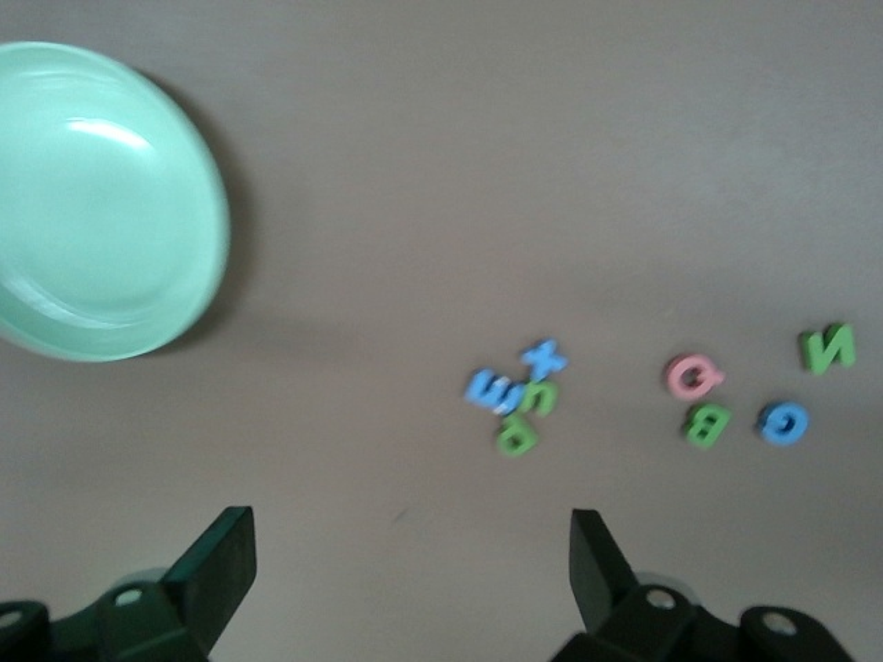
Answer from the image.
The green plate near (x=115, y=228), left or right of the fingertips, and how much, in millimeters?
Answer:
From here, 215mm left.
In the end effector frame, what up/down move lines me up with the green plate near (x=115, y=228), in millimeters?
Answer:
Around 118mm up, I think.
